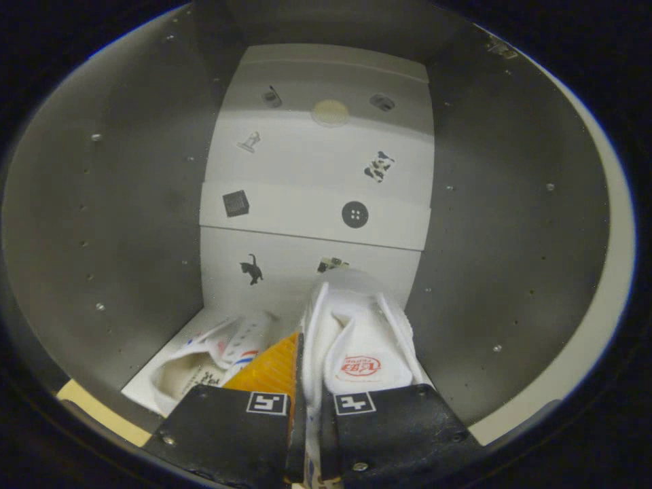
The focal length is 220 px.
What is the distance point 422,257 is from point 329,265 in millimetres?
146

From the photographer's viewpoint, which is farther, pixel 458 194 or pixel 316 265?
pixel 316 265

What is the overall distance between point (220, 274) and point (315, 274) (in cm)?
14.7

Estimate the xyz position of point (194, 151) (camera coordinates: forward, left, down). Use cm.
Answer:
(23.2, 17.6, -14.7)

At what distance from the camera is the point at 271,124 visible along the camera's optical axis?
0.269 m

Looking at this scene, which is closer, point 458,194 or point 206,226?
point 458,194

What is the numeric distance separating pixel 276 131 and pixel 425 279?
328 mm

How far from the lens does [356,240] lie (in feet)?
1.006

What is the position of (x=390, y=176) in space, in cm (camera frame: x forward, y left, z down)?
(29.3, -9.5, -11.3)

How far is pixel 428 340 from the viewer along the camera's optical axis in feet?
0.800

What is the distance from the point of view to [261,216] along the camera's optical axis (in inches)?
11.54

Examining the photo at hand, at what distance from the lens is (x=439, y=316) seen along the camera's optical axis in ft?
0.783

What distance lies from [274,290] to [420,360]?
246 mm

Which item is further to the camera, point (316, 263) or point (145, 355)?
point (316, 263)

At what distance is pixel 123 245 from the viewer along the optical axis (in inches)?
5.41

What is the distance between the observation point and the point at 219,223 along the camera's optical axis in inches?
11.44

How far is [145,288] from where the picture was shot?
174 millimetres
